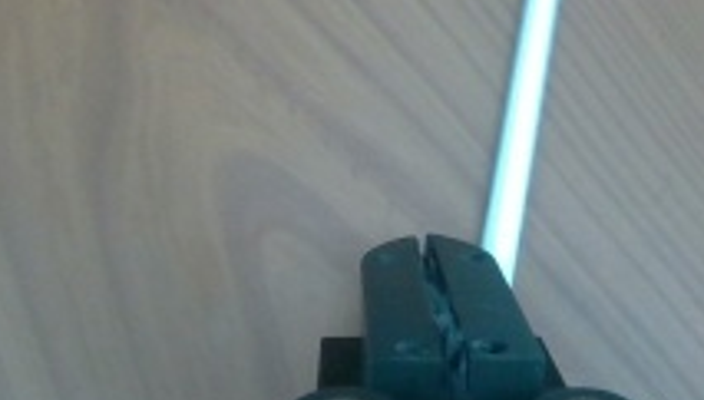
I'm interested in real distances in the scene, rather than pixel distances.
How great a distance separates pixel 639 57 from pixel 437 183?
1.66 inches

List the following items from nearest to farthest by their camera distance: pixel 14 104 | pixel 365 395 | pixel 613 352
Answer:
pixel 365 395 < pixel 613 352 < pixel 14 104

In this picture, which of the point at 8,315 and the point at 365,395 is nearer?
the point at 365,395

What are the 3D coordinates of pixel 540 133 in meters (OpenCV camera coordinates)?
(0.032, -0.011, 0.123)

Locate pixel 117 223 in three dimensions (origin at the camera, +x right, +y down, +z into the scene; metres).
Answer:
(-0.040, 0.004, 0.124)

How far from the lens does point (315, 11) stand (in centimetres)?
13.3

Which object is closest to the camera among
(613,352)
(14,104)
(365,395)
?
(365,395)

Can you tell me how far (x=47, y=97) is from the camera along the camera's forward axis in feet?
0.433

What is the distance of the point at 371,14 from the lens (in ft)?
0.434

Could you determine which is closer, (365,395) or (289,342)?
(365,395)

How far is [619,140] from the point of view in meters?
0.122

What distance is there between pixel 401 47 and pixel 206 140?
1.50 inches

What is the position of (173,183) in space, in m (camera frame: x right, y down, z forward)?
(-0.031, -0.003, 0.125)

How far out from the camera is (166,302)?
119 mm

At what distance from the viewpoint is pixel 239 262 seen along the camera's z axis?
0.393ft

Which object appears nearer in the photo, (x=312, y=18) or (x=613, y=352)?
(x=613, y=352)

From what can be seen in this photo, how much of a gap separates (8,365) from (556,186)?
96 millimetres

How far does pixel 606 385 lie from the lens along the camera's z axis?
109 mm

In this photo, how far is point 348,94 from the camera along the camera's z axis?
12.8 centimetres

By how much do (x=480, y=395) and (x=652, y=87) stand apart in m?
0.075

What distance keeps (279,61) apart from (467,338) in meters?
0.072

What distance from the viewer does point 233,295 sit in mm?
118

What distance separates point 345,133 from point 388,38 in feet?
0.065
